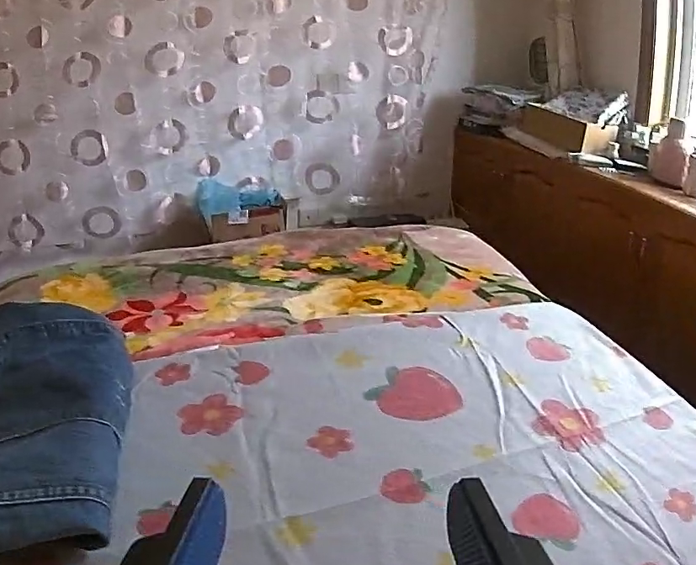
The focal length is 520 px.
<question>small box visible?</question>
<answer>Yes</answer>
